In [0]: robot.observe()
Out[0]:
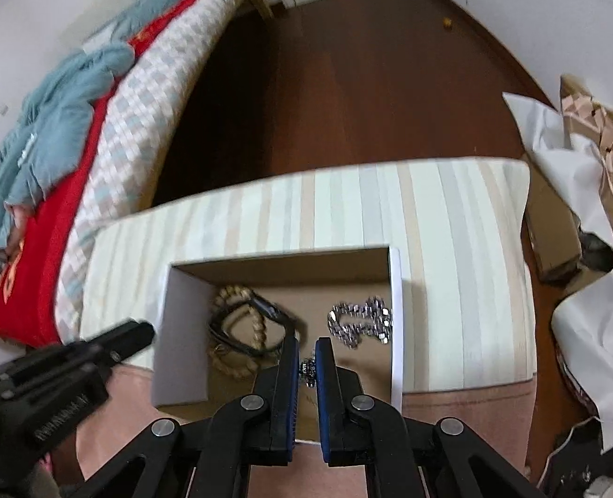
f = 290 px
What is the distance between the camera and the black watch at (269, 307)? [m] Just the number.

0.22

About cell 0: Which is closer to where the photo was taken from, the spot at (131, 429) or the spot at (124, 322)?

spot at (124, 322)

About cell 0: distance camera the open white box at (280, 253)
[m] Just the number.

0.19

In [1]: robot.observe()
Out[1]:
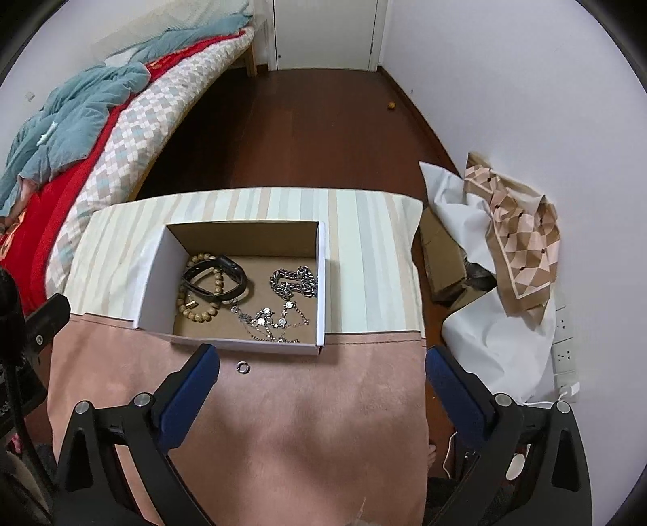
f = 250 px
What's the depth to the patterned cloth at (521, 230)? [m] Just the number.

0.50

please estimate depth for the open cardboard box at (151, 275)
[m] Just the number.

0.21

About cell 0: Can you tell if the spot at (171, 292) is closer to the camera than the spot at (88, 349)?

no

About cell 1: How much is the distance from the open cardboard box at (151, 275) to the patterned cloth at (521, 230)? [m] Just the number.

0.77

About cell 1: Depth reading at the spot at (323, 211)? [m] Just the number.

0.34

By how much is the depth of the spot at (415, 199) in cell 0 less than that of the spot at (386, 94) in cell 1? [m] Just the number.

1.15

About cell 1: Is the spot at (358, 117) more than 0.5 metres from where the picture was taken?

yes

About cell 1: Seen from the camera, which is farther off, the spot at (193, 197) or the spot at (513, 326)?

spot at (513, 326)

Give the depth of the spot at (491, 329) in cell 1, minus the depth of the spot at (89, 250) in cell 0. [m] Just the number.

0.16

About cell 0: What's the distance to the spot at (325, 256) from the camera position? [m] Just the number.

0.19

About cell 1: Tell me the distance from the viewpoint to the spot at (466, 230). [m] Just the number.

0.61

